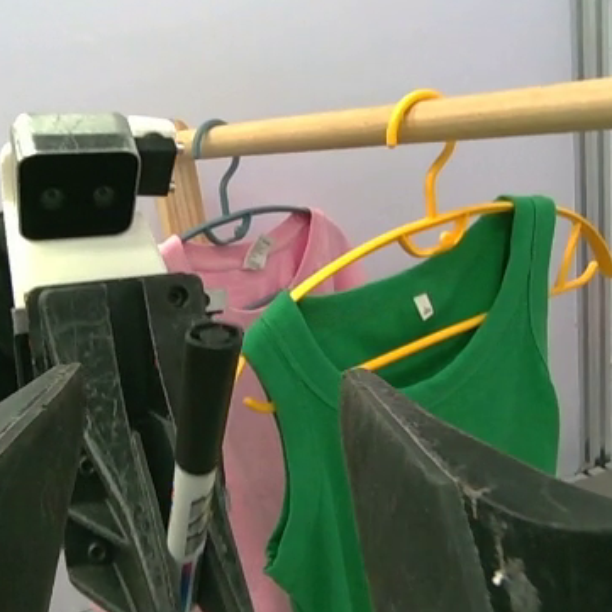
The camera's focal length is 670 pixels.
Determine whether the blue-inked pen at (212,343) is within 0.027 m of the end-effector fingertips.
yes
